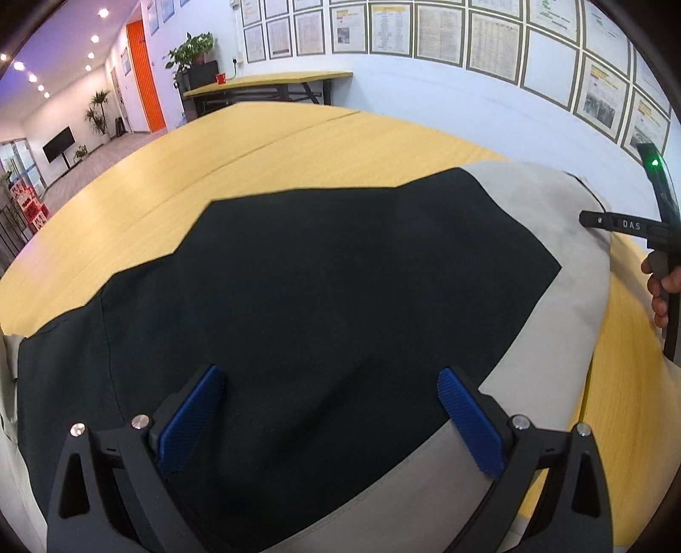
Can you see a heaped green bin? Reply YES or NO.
NO
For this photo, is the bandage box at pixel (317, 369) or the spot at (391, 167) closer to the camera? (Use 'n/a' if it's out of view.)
n/a
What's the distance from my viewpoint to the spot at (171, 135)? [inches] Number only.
17
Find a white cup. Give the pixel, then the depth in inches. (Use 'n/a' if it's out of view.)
n/a
